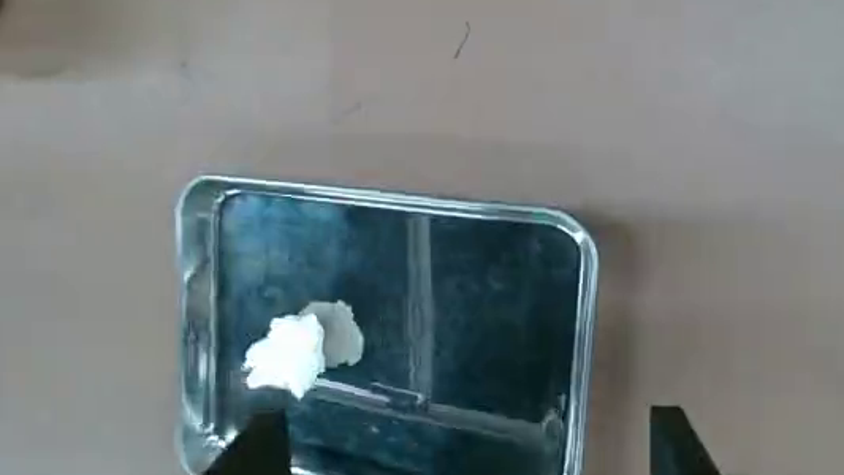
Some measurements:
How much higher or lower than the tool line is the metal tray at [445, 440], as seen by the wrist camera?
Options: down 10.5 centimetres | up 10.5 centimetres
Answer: down 10.5 centimetres
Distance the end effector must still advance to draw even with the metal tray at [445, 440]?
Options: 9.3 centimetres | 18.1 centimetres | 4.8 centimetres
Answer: 18.1 centimetres
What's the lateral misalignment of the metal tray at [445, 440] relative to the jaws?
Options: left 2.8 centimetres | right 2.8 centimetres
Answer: left 2.8 centimetres
